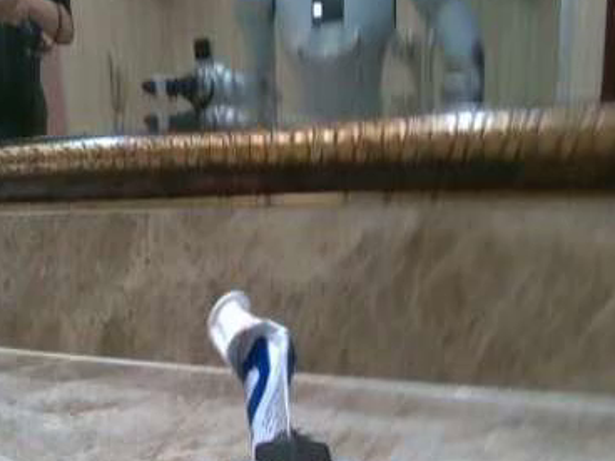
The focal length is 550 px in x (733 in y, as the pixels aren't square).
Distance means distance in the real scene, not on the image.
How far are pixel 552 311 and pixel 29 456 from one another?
43.3 cm

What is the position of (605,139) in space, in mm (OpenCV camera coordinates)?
(218, -49, 422)

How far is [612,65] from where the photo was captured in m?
1.366

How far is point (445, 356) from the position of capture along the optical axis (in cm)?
48.3

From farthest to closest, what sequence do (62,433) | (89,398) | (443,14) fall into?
1. (443,14)
2. (89,398)
3. (62,433)

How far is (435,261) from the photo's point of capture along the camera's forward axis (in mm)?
476

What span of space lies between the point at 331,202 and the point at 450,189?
101mm

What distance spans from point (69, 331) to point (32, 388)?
7.1 centimetres

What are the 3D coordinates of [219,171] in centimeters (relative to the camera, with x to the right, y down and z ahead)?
(-8.3, -4.1, 50.8)

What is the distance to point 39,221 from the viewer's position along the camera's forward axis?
569mm

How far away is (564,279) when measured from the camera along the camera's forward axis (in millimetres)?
453

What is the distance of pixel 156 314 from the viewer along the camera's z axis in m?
0.548

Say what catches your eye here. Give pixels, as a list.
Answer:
- tube [254,371]

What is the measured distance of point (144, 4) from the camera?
8.796 feet

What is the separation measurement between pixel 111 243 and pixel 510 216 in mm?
381

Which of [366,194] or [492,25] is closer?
[366,194]

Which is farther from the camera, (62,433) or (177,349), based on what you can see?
(177,349)

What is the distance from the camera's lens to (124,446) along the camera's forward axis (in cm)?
41.9
